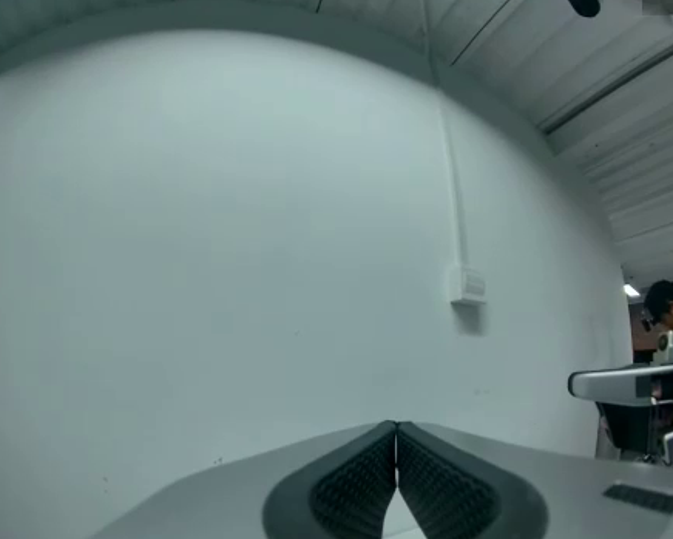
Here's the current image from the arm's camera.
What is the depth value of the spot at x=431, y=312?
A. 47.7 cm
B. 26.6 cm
A.
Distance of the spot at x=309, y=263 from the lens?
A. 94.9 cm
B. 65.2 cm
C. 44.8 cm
C.
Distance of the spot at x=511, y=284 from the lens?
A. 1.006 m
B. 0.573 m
B.
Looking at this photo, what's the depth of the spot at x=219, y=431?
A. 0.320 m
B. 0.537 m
A.
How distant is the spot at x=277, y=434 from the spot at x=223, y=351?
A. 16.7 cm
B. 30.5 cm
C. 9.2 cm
A.
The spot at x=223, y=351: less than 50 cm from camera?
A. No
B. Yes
B.
